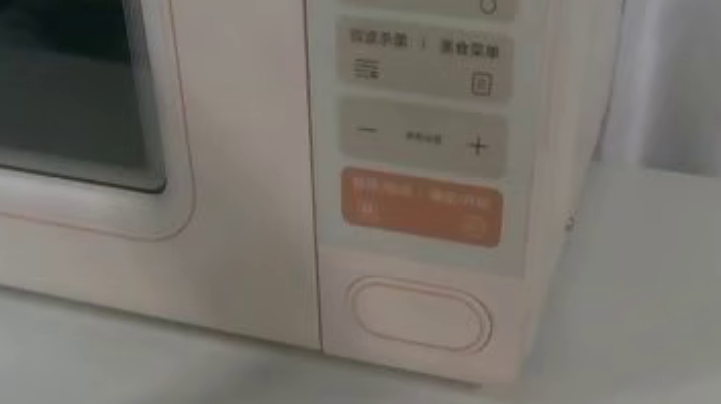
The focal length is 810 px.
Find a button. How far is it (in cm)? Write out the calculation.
Pixel: (407, 313)
Edges: (350, 302), (491, 327)
Span in pixels = sqrt((491 - 350)**2 + (327 - 302)**2) = 143 px
Physical span ~ 5.5 cm
Depth = focal length * physical span / span in pixels = 810 * 5.5 / 143 = 31.2 cm
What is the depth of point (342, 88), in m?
0.267
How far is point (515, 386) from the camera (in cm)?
33.9
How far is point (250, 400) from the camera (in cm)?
32.1
